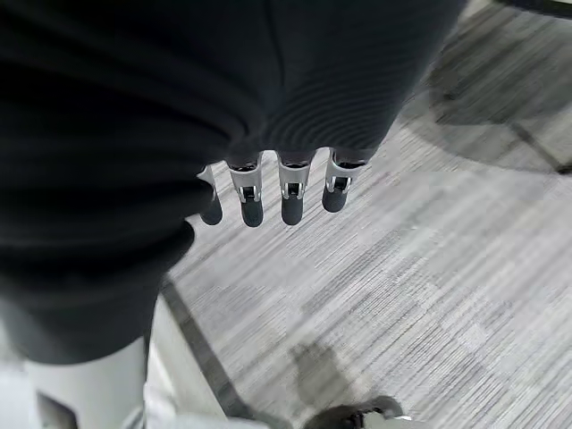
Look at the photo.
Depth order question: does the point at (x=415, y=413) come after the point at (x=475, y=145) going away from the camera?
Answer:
no
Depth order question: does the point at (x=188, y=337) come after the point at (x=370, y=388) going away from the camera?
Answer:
yes
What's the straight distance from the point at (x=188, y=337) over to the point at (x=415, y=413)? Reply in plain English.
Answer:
They're about 0.476 m apart.
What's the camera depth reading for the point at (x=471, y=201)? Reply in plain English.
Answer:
0.617 m.
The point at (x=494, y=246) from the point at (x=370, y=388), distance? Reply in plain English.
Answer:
Somewhere around 0.382 m.
